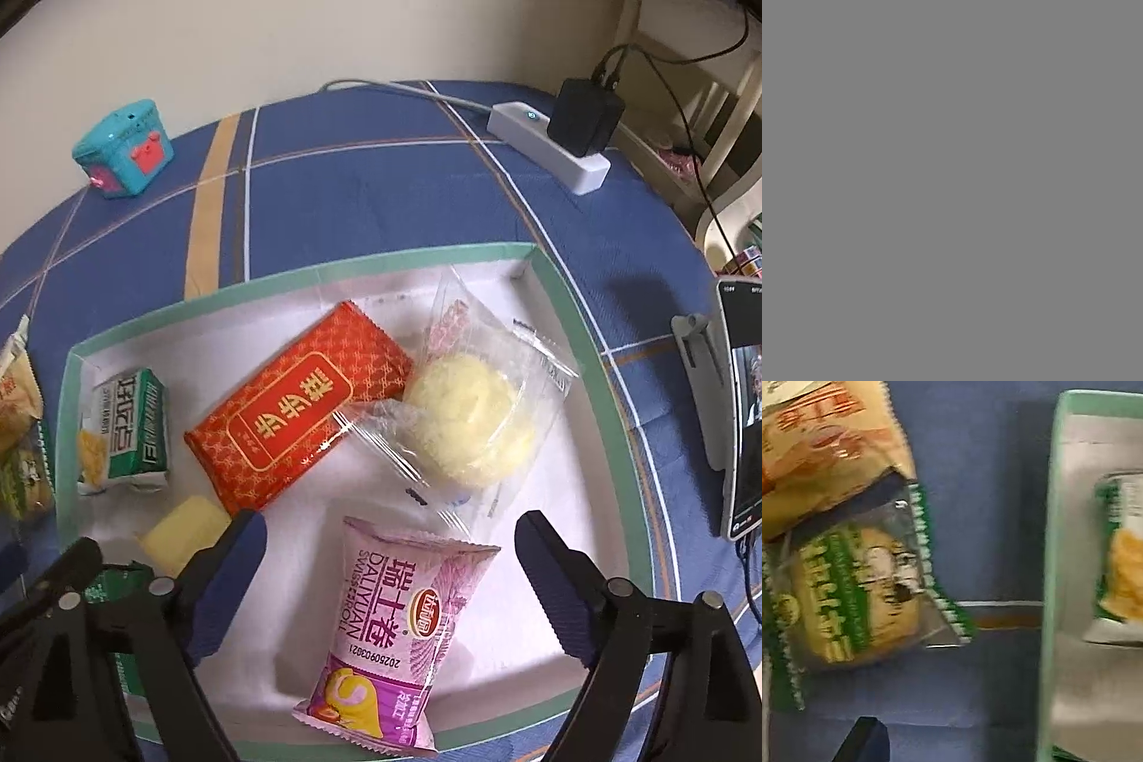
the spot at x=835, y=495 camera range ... 7 inches
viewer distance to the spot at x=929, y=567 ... 6 inches
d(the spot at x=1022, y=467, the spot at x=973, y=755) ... 4 inches
